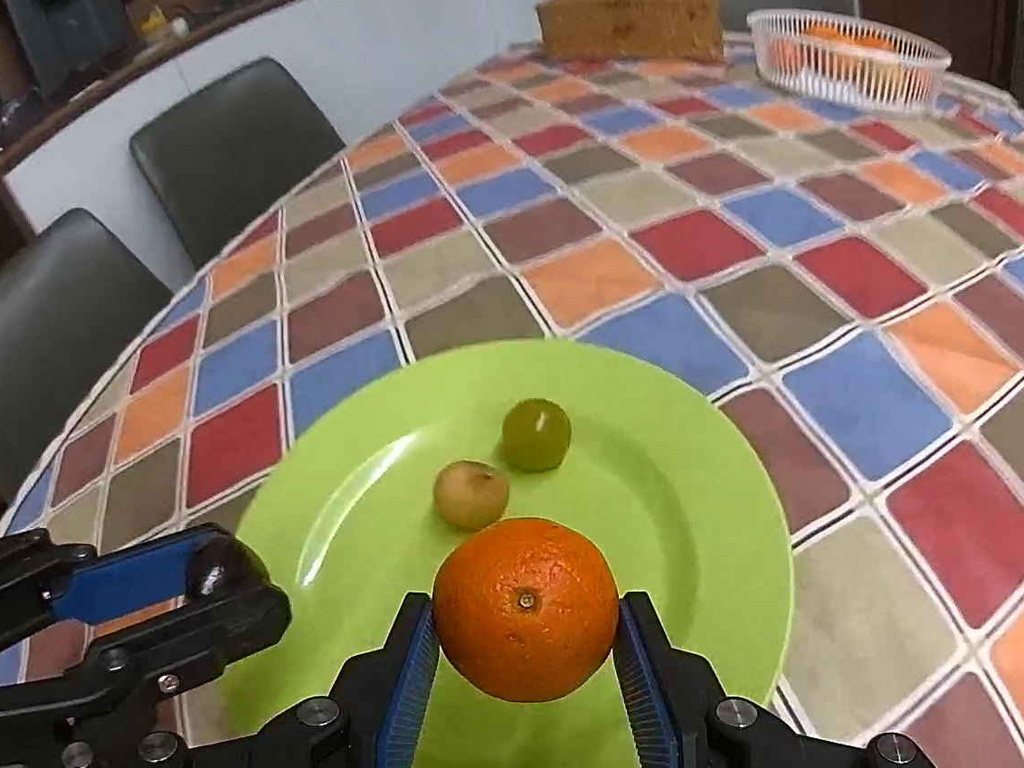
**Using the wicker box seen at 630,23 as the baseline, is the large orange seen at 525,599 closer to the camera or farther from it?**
closer

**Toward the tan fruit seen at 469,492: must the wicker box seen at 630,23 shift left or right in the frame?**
left

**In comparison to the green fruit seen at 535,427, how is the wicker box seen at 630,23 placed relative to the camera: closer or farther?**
farther

